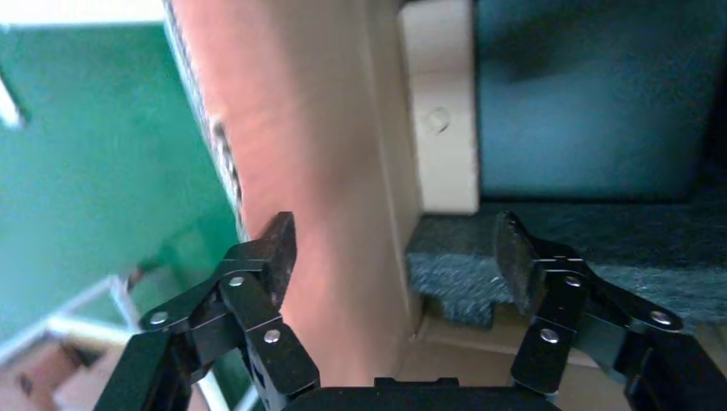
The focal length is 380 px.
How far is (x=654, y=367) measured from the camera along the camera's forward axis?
0.087m

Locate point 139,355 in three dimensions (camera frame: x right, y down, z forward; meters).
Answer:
(-0.051, 0.034, 0.085)

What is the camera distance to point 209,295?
111mm

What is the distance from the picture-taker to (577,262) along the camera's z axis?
0.398 ft

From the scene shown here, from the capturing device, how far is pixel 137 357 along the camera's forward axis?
85 mm

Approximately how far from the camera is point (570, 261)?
0.122 meters

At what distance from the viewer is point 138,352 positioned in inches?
3.39

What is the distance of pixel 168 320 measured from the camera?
0.324ft

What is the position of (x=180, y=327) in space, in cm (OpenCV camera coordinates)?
(-4.8, 3.2, 9.8)

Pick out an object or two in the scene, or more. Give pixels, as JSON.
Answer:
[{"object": "foam block", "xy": [448, 258]}]

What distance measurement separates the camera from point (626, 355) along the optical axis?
9.9 cm
